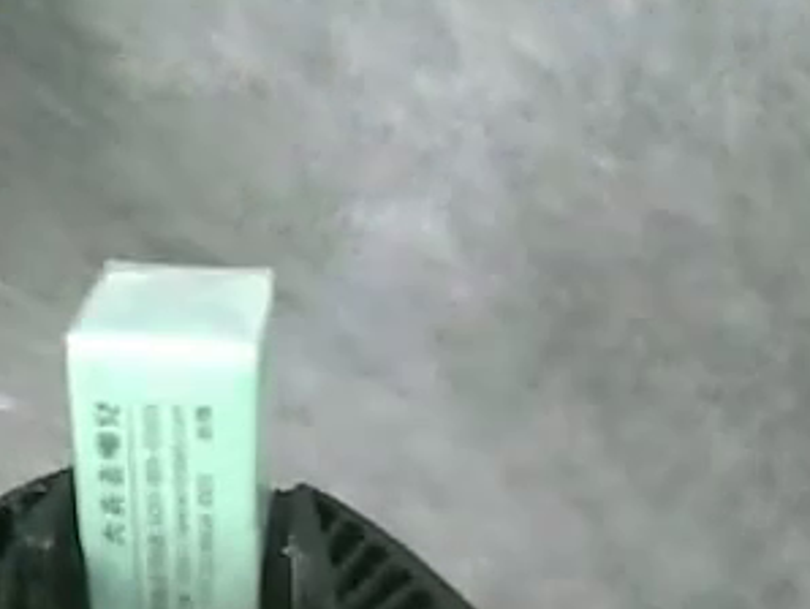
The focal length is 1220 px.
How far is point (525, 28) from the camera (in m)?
0.284
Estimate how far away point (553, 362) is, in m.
0.289
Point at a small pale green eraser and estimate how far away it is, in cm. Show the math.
Pixel: (172, 384)
Opposite edges: (85, 567), (259, 571)
Size in pixels = √((259 - 85)² + (571 - 567)²) = 174 px
True size ≈ 1.6 cm
Distance = focal length · true size / size in pixels = 1220 · 1.6 / 174 = 11.2 cm
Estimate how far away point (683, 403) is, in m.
0.293
